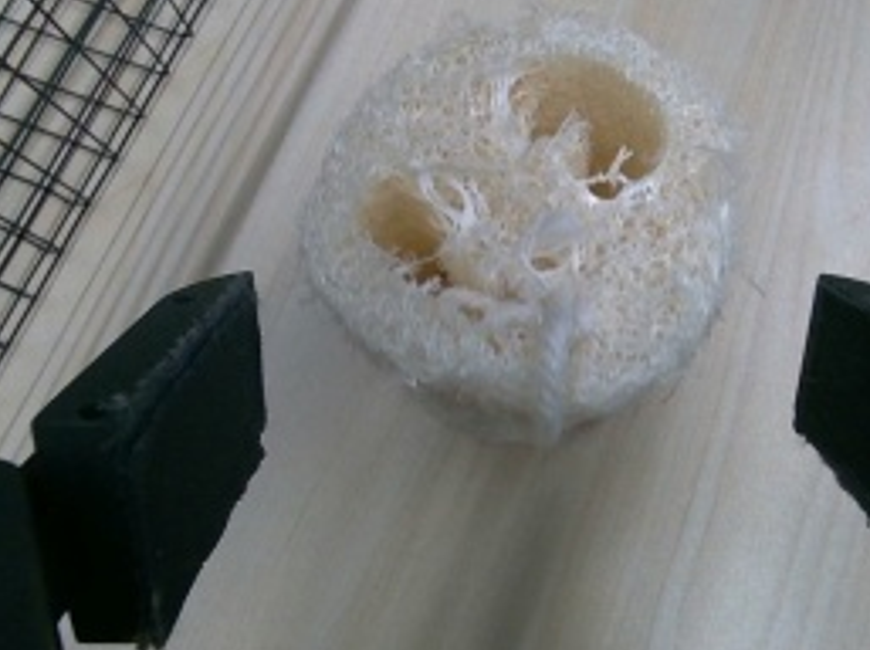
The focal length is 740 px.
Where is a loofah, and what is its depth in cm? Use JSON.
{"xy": [519, 214], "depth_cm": 9.8}
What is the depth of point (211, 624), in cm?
16.0
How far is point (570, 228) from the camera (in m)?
0.094
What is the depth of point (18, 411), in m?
0.173
